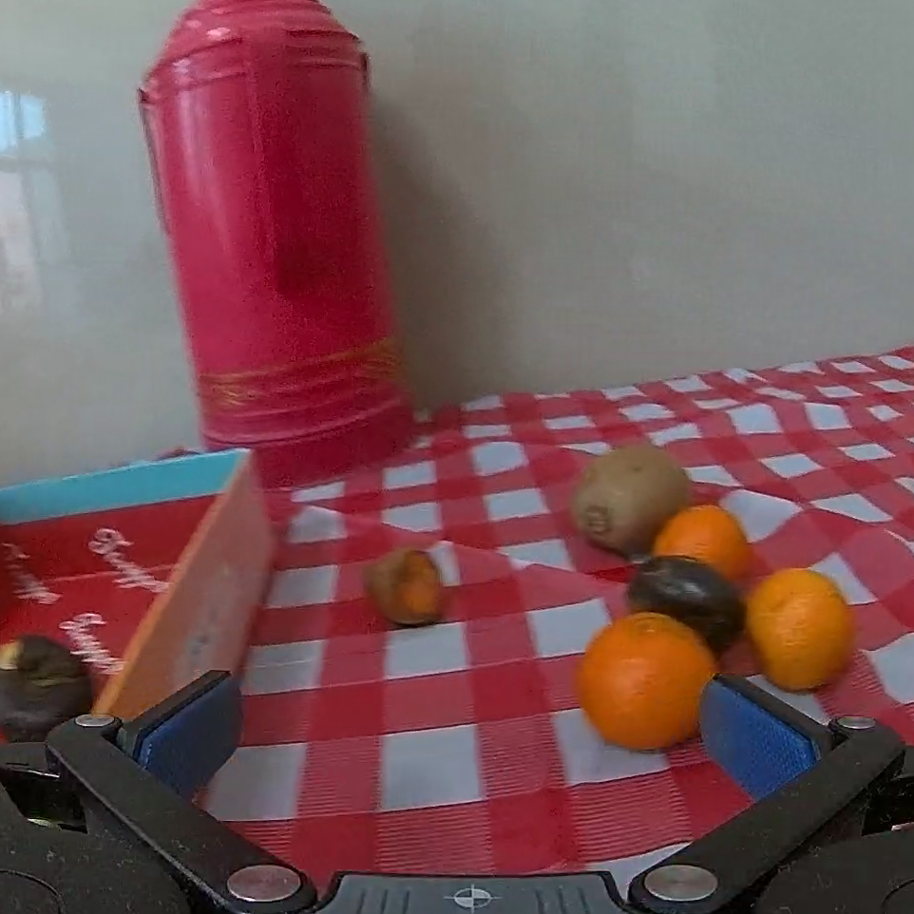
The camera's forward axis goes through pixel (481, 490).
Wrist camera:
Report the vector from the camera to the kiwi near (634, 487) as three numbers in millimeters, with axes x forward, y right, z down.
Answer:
(296, 69, -8)
